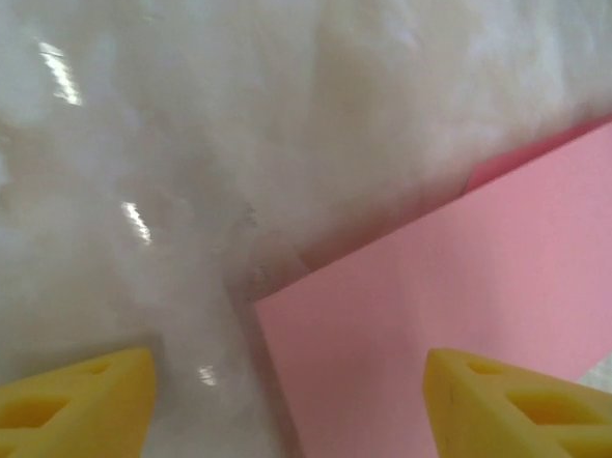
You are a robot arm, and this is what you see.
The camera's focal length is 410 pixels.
Input: What distance is the paper near 505,276 from the robot's fingertips? Tell me briefly.
Output: About 0.088 meters straight-line.
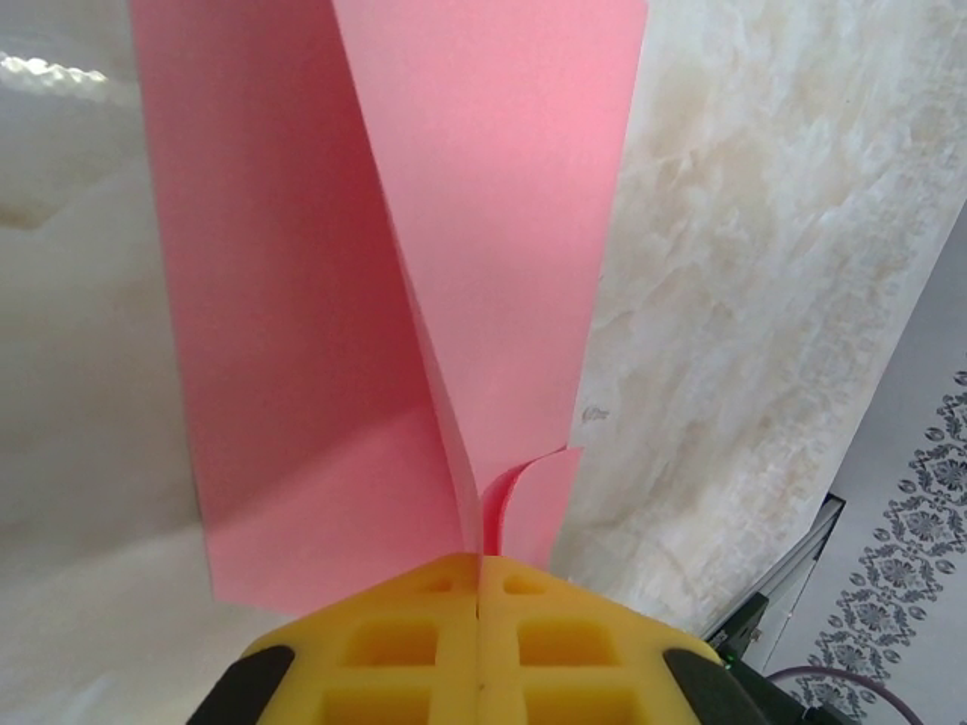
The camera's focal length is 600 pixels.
Input: What distance is the paper near 381,363 from the robot's fingertips? Tell me briefly.
Output: About 0.041 meters straight-line.
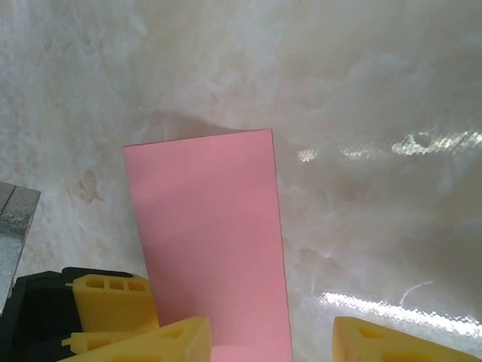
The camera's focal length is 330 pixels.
Input: What distance is the paper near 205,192 from the robot's fingertips? Tell me briefly.
Output: About 0.079 meters straight-line.
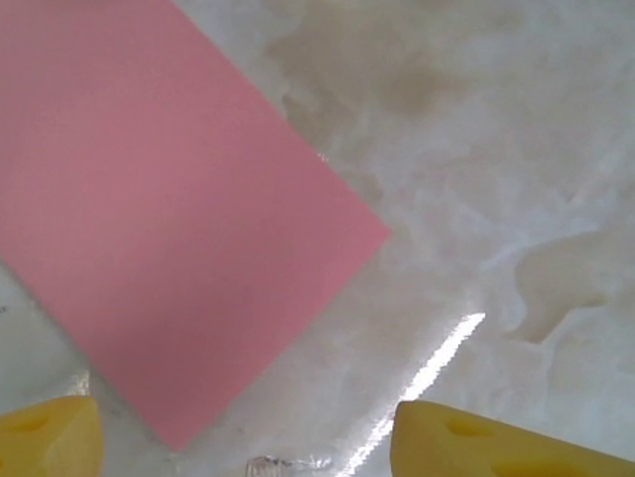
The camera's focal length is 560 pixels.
Input: What distance is the paper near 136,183 from the robot's fingertips? Tell me briefly.
Output: About 0.098 meters straight-line.
